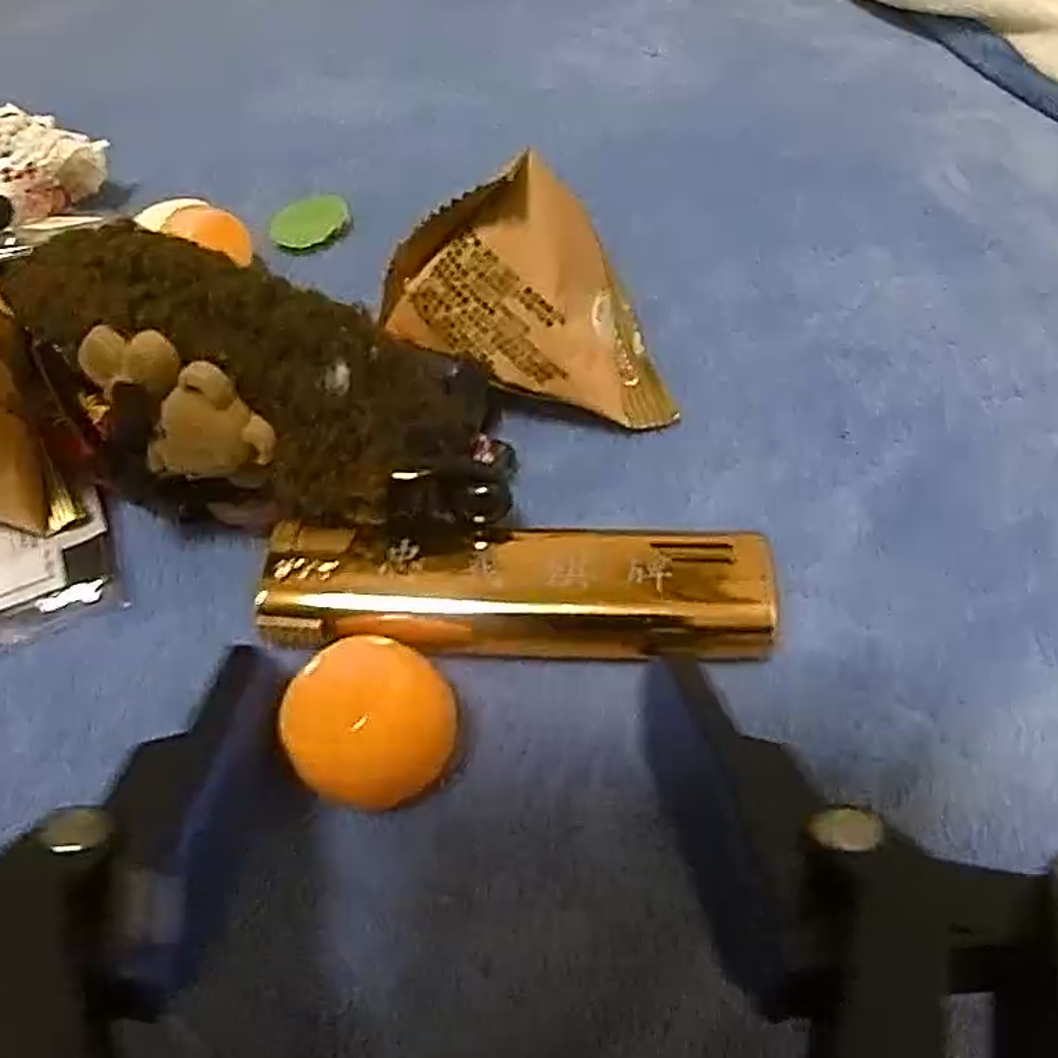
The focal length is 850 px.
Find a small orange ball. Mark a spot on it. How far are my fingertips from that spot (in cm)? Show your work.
Where the fingertips would meet: at (464, 670), depth ~ 12.9 cm
Small orange ball: at (369, 715), depth ~ 10.6 cm
Ahead = object depth - fingertip depth = 10.6 - 12.9 = -2.3 cm
Right of the fingertips ~ -1.3 cm
Down from the fingertips ~ 0.0 cm
Total distance = sqrt(ahead**2 + right**2 + down**2) = sqrt((-2.3)**2 + (-1.3)**2 + 0.0**2) = 2.6 cm
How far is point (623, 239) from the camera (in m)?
0.19
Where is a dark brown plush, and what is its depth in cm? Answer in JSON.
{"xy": [400, 410], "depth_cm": 12.3}
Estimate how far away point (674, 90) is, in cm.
24.0
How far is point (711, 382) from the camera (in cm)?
16.1
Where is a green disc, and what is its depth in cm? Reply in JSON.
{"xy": [307, 221], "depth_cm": 20.5}
